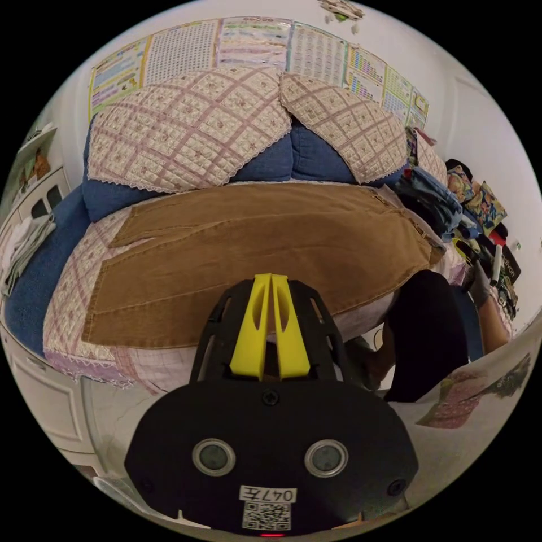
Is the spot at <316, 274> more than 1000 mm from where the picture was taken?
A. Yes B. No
B. No

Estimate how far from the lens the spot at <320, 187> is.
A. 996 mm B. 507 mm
A. 996 mm

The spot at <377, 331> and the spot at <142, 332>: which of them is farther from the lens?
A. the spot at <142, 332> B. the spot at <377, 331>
B. the spot at <377, 331>

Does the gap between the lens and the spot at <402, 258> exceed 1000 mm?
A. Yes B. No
B. No

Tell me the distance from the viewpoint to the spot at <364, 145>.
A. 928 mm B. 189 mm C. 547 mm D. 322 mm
A. 928 mm

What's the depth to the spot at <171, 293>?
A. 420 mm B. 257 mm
A. 420 mm

